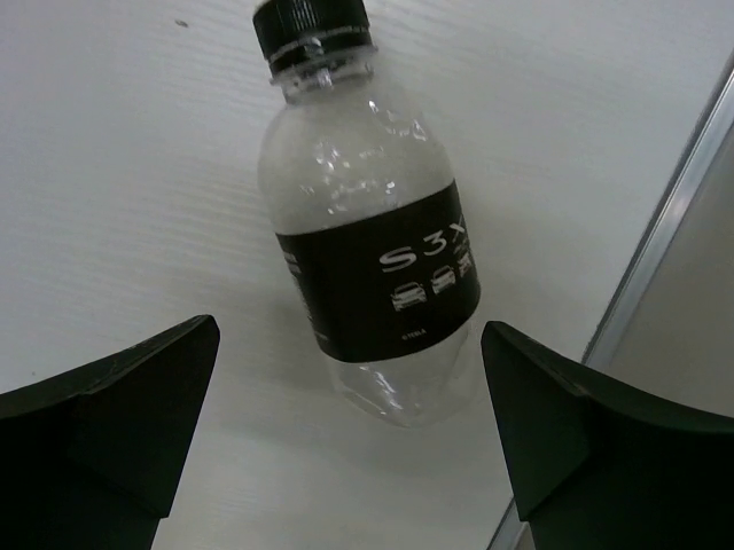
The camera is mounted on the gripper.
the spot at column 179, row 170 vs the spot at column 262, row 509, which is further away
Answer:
spot at column 262, row 509
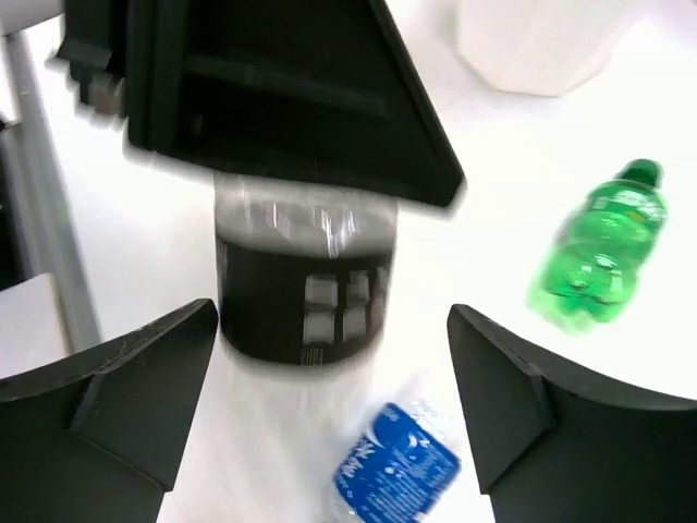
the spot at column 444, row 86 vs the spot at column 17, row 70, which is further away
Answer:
spot at column 17, row 70
